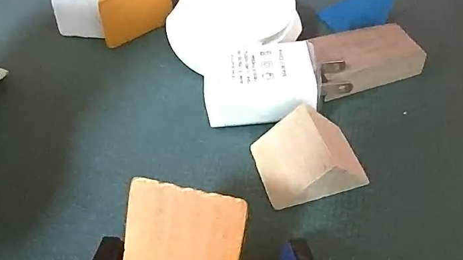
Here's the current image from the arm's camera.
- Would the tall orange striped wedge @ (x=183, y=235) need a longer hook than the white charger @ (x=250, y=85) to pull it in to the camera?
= no
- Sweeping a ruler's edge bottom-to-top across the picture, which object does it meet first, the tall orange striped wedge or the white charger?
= the tall orange striped wedge
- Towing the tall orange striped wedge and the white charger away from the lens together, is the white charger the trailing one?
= no
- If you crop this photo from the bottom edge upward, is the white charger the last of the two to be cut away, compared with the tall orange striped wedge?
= yes
